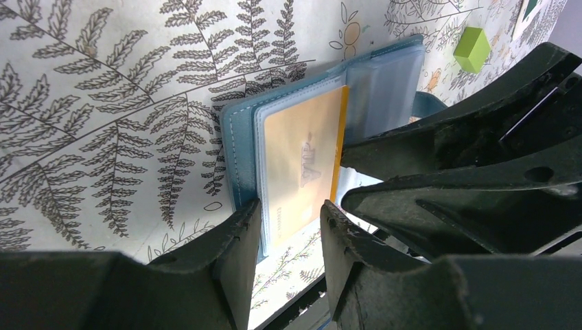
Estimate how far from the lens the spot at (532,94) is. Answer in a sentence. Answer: The range from the camera to the spot at (532,94) is 0.146 m.
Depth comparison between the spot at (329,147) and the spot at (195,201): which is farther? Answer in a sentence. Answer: As for the spot at (329,147) and the spot at (195,201), the farther away is the spot at (329,147).
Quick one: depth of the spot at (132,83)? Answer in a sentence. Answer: Relative to the camera, the spot at (132,83) sits at a depth of 0.090 m.
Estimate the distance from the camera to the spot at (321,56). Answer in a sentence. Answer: Relative to the camera, the spot at (321,56) sits at a depth of 0.142 m.
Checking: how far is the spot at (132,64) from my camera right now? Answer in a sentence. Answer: Looking through the camera, the spot at (132,64) is about 0.087 m away.
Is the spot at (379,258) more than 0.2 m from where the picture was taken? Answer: No
